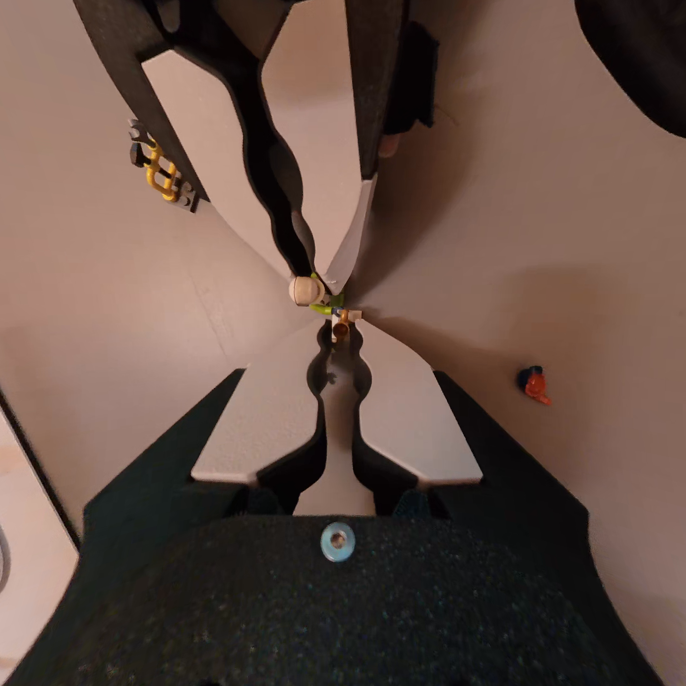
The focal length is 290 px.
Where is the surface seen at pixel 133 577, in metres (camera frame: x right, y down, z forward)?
(-0.034, 0.038, 0.047)

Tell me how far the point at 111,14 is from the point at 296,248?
0.266ft

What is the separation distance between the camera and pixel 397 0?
65 mm

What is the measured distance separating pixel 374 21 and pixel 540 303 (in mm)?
141

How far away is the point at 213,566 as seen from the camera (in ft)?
0.150

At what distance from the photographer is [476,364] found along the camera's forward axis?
0.521 ft

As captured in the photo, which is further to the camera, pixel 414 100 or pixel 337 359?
pixel 337 359

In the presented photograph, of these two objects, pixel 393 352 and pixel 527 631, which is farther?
pixel 393 352

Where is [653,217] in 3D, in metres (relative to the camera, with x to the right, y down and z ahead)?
(0.156, -0.063, 0.145)

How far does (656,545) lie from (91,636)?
250 millimetres

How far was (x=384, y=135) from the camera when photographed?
0.339 ft

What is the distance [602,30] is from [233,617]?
0.248m

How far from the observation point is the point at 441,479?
63 millimetres

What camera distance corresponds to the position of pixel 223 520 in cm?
5.1

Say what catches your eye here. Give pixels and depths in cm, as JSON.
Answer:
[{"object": "table", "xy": [93, 297], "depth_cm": 17.3}, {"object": "round pale-blue-tinted screw", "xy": [337, 546], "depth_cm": 5.2}]

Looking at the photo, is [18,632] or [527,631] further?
[18,632]

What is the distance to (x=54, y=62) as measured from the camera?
0.162 meters

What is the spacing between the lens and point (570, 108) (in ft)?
0.471
